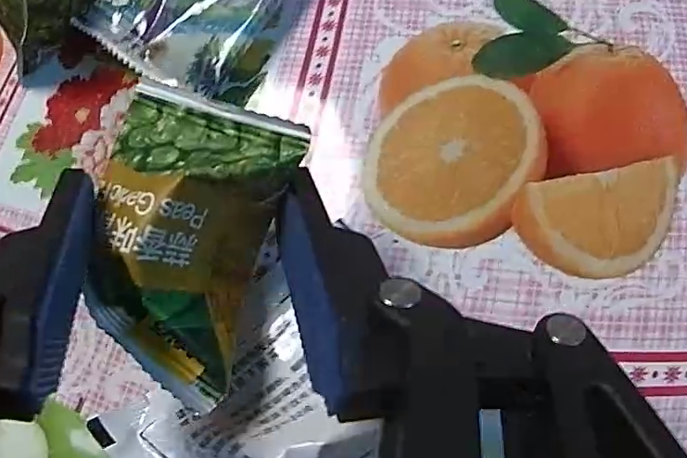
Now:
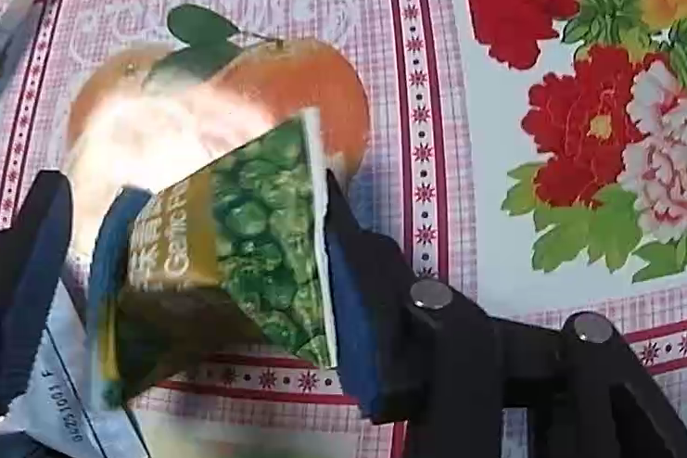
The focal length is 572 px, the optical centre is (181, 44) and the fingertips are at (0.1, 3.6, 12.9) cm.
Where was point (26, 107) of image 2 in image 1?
[318, 63]
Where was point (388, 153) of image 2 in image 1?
out of view
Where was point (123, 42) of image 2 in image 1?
[443, 14]
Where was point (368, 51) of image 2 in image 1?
[684, 69]
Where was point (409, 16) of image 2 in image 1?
out of view
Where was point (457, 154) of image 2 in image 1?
out of view
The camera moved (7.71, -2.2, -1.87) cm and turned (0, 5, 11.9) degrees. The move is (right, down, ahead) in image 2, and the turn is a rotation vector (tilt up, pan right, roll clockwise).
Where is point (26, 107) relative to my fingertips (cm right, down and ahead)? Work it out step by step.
Same point in image 1: (318, 63)
Lens distortion: small
Corrected for the turn = (318, 63) rotated by (0, -5, -11.9) degrees = (267, 40)
Shift in x = 267 − 26 = 241 px
Pixels from centre = 267 − 181 = 86 px
Depth = (focal length × move right − pixels from centre × move ahead) ÷ shift = (572 × 7.71 − 86 × (-1.87)) ÷ 241 = (4410.12 − (-160.82)) ÷ 241 = 4570.94 ÷ 241 = 19.0 cm
Right of the camera ≈ -5.3 cm
Down from the camera ≈ 2.2 cm
From the fingertips = (right, down, depth) − fingertips = (-5.3, 2.2, 19.0) − (0.1, 3.6, 12.9) = (-5.4, -1.4, 6.1) cm
Between the fingers? no
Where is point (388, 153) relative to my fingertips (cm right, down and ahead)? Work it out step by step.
Same point in image 1: out of view, so can't triangulate
Depth ≈ 12.3 cm
Right of the camera ≈ 4.7 cm
Down from the camera ≈ 2.5 cm
From the fingertips = (right, down, depth) − fingertips = (4.7, 2.5, 12.3) − (0.1, 3.6, 12.9) = (4.6, -1.1, -0.6) cm
Between the fingers? maybe
